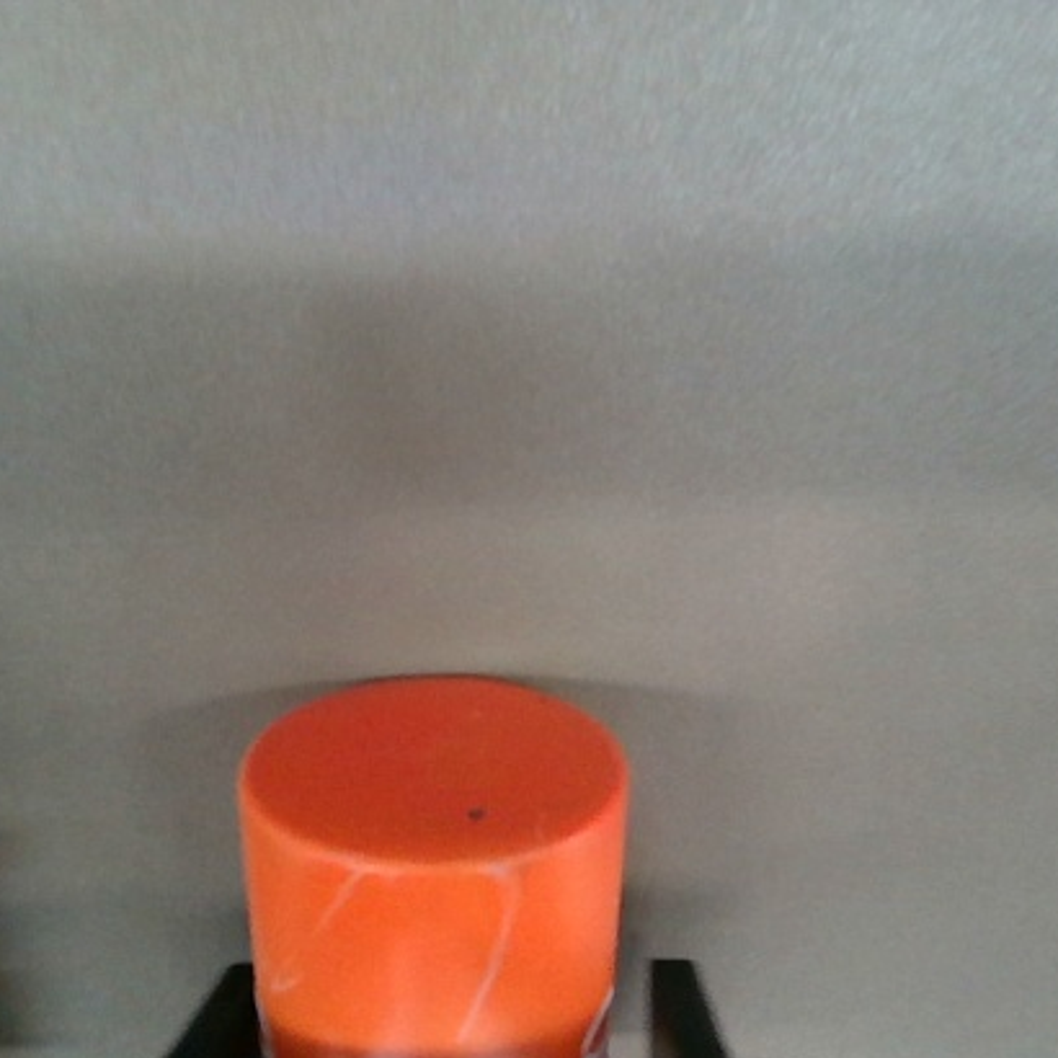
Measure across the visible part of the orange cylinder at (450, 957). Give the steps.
Physical span ≈ 4.2 cm
Edges: (254, 957), (618, 957)
Span in the image = 618 - 254 = 364 px
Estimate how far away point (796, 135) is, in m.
0.117
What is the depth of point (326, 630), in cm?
13.6
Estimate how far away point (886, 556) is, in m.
0.139
